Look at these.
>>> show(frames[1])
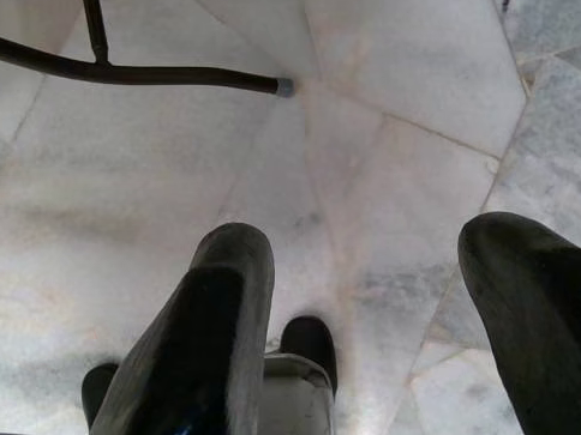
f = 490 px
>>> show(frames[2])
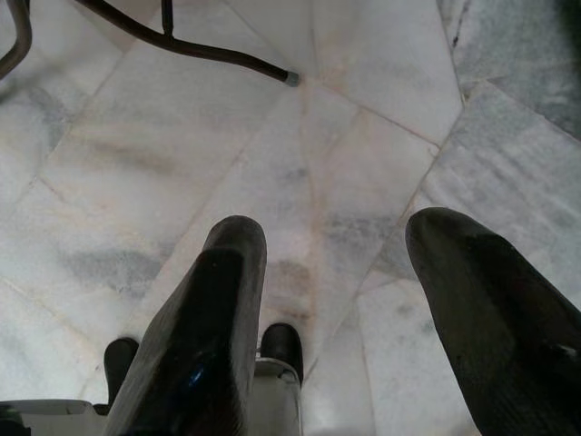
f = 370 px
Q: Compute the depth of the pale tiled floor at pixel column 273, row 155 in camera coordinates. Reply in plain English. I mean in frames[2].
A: 68.6 cm, roughly.
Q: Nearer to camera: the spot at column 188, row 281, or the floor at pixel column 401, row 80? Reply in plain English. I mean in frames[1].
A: The spot at column 188, row 281, by the look of it.
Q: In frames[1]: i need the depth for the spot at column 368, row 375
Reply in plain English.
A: 61.9 cm from the camera.
